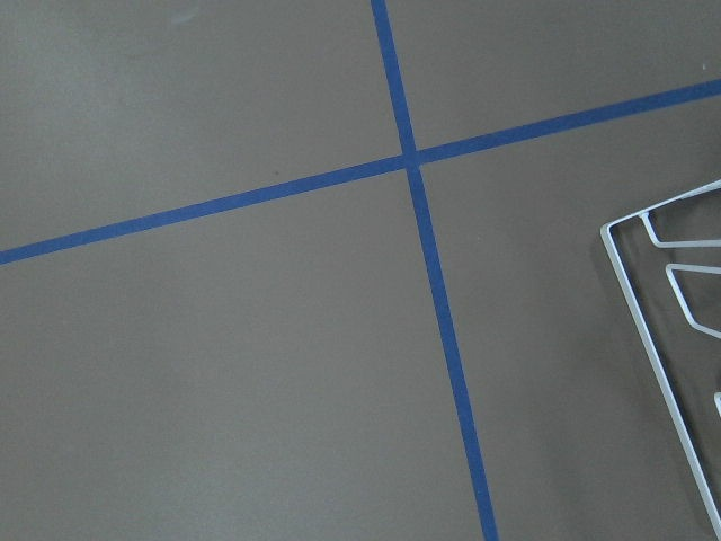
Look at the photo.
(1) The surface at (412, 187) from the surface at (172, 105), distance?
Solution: ~193 millimeters
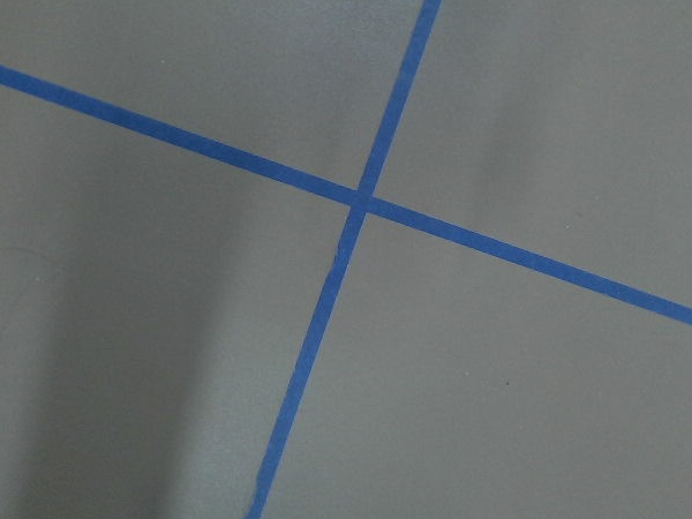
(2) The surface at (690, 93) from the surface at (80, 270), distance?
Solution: ~390 millimeters
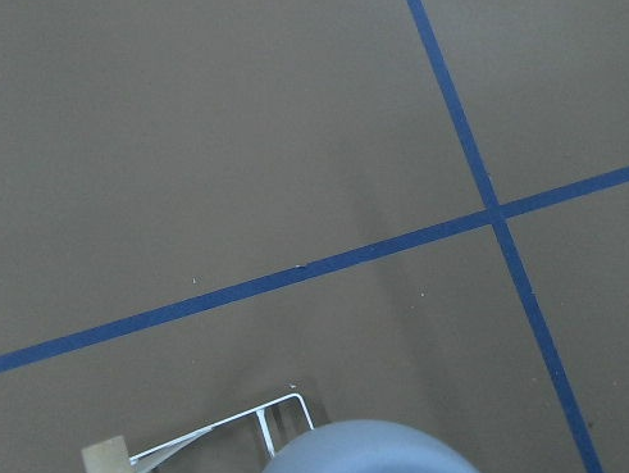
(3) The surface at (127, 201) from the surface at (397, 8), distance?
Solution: ~233 millimeters
